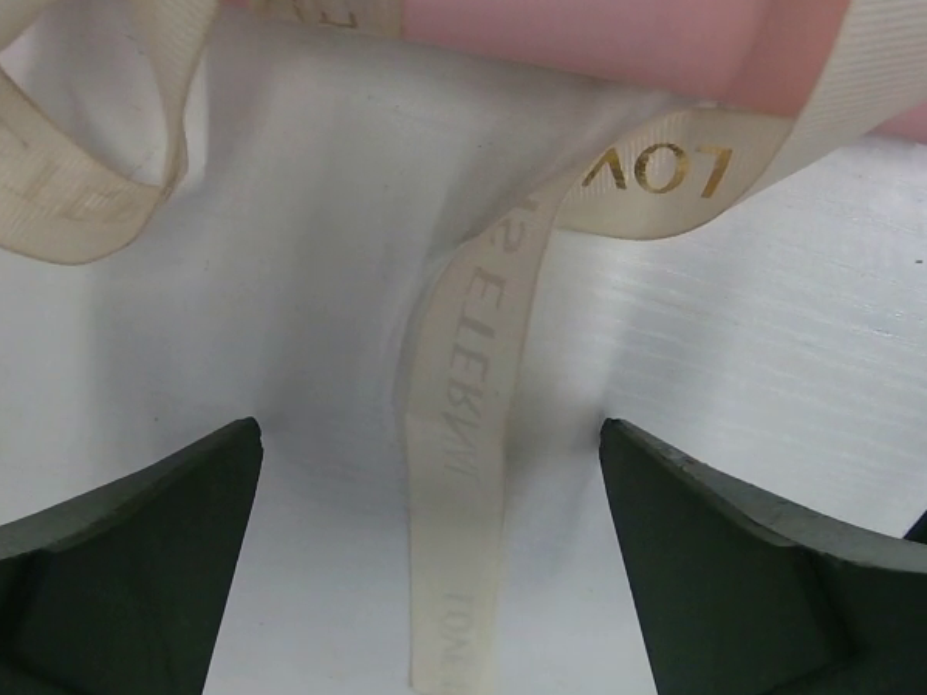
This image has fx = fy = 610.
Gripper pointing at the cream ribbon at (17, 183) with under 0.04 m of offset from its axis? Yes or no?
No.
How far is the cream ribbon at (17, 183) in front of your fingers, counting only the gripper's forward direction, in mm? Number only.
9
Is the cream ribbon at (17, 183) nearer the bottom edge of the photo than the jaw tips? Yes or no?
No.
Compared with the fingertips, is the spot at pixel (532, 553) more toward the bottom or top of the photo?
Bottom.
